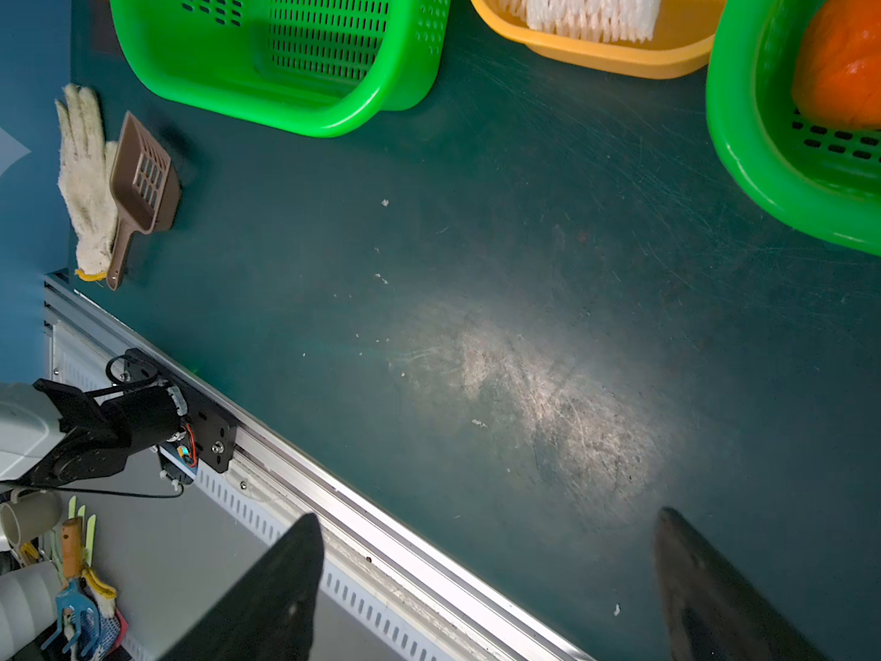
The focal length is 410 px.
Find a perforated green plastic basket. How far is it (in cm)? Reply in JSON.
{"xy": [298, 51], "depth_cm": 36.1}
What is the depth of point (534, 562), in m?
0.336
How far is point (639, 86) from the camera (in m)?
0.260
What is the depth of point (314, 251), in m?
0.388
